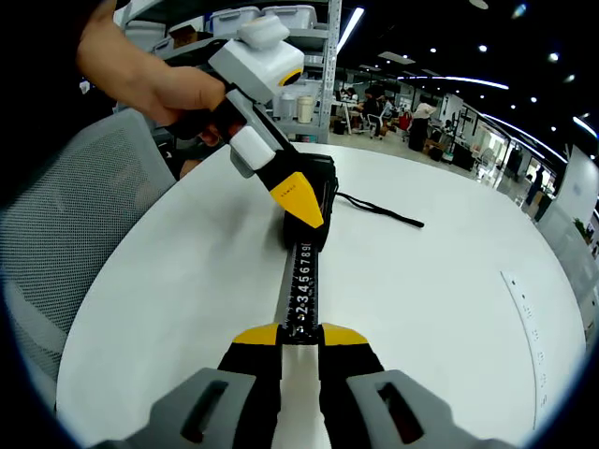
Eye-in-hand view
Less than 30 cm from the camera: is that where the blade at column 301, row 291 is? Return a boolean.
true
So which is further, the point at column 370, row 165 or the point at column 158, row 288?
the point at column 370, row 165
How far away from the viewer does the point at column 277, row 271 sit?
roughly 19.2 cm
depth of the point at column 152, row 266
roughly 17.7 cm
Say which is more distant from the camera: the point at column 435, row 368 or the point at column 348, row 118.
the point at column 348, row 118
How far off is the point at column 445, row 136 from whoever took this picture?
roughly 338.0 cm
